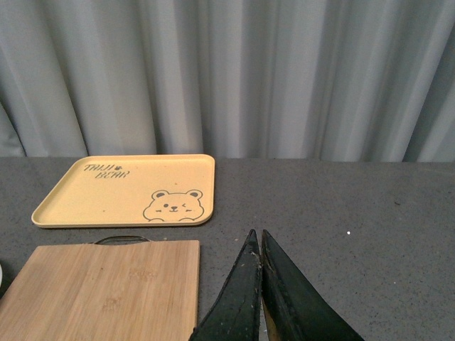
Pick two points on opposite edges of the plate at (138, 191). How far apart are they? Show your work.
Physical span ~ 31.6 cm
Edge pixels: (50, 192), (213, 189)
Span in the image = sqrt((213 - 50)**2 + (192 - 189)**2) = 163 px
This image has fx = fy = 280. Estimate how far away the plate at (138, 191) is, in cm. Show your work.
Depth = focal length * physical span / span in the image = 280 * 31.6 / 163 = 54.3 cm
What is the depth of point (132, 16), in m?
0.52
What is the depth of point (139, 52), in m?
0.56
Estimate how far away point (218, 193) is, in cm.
55.5
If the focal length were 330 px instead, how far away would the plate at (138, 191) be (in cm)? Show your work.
Depth = focal length * physical span / span in the image = 330 * 31.6 / 163 = 64.0 cm
